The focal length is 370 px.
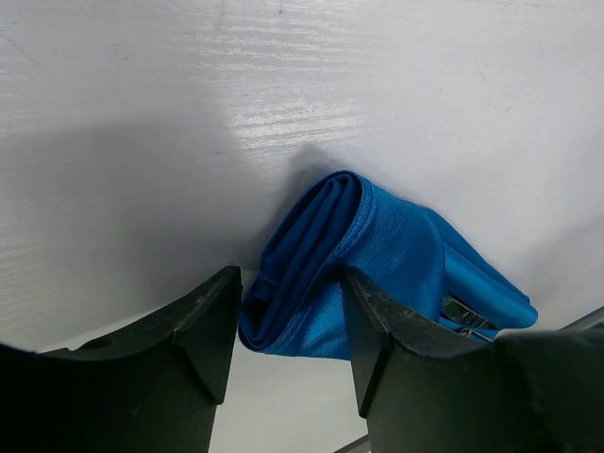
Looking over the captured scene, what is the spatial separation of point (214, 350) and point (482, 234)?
0.18m

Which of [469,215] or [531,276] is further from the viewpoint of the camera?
[531,276]

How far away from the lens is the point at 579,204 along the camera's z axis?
27.1 cm

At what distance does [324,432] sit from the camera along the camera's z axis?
270 millimetres

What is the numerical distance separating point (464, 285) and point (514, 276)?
0.10 meters

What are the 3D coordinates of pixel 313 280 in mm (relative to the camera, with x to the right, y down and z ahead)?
(4, 19, 144)

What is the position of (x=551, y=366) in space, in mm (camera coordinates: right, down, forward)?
(21, 12, 31)

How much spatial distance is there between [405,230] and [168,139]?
0.10 m

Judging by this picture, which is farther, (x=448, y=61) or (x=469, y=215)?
(x=469, y=215)

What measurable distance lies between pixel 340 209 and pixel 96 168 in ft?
0.27

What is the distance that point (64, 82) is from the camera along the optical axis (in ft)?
0.30

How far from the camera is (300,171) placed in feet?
0.46

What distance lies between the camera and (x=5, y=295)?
0.11 metres

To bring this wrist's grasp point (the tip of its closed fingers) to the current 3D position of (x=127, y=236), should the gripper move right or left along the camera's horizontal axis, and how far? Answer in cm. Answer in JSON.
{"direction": "left", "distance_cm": 5.2}

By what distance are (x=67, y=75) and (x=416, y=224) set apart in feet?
0.44

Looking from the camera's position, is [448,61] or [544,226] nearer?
[448,61]

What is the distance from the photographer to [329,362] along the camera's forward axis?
0.724 feet

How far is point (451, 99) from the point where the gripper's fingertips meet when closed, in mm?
100

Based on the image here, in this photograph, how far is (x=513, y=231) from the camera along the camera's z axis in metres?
0.24

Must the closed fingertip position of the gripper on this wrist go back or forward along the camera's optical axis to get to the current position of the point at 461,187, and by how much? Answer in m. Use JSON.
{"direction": "forward", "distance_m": 0.042}

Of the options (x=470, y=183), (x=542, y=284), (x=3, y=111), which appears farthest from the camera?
(x=542, y=284)

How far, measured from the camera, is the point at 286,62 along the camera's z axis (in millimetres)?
115

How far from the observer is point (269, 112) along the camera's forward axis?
121 millimetres

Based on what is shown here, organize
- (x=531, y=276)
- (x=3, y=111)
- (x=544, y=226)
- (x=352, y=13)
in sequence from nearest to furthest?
(x=3, y=111) < (x=352, y=13) < (x=544, y=226) < (x=531, y=276)

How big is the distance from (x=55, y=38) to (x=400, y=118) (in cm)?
11.6

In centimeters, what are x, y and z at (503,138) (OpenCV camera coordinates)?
(10.1, -4.8, 18.7)

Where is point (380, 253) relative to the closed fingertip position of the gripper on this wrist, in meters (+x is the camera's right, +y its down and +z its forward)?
(0.038, -0.007, 0.007)
